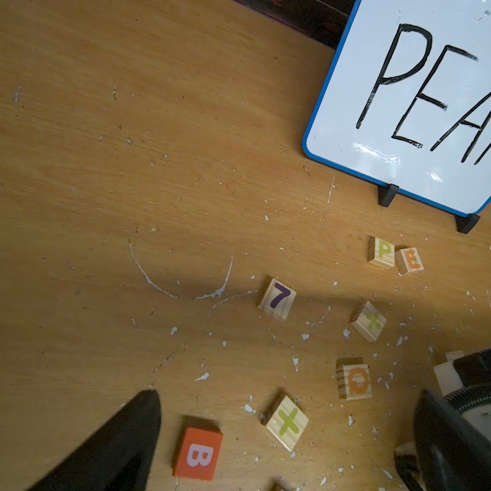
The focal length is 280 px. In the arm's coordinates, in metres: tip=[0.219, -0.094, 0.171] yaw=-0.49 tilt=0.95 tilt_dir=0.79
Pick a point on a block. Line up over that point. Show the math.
Block: pixel (196, 464)
Where the gripper would land: (204, 389)
Gap right in the picture ~ -0.003 m
Gap up in the picture ~ -0.048 m
Picture right, in the arm's axes = (cos(yaw), sin(yaw)) = (cos(-0.49), sin(-0.49)) = (0.882, -0.471)
Picture up, in the arm's axes = (-sin(yaw), cos(yaw)) = (0.471, 0.882)
Move = gap right * picture right + gap up * picture up = -0.003 * (0.882, -0.471) + (-0.048) * (0.471, 0.882) = (-0.025, -0.041) m
Target = tip + move = (0.219, -0.094) + (-0.025, -0.041) = (0.194, -0.135) m
Length of the move = sqrt((-0.025)**2 + (-0.041)**2) = 0.048 m
Lined up before moving (within 0.02 m)? 0.048 >= 0.02, so no
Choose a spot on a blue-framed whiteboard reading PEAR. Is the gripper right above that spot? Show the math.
Blue-framed whiteboard reading PEAR: pixel (455, 80)
Where the gripper would land: (204, 389)
Gap right in the picture ~ 0.234 m
Gap up in the picture ~ 0.299 m
Picture right, in the arm's axes = (cos(yaw), sin(yaw)) = (cos(-0.49), sin(-0.49)) = (0.882, -0.471)
Picture up, in the arm's axes = (-sin(yaw), cos(yaw)) = (0.471, 0.882)
Move = gap right * picture right + gap up * picture up = 0.234 * (0.882, -0.471) + 0.299 * (0.471, 0.882) = (0.347, 0.154) m
Target = tip + move = (0.219, -0.094) + (0.347, 0.154) = (0.566, 0.060) m
Length of the move = sqrt(0.347**2 + 0.154**2) = 0.380 m
Lined up (within 0.02 m)? 0.380 >= 0.02, so no
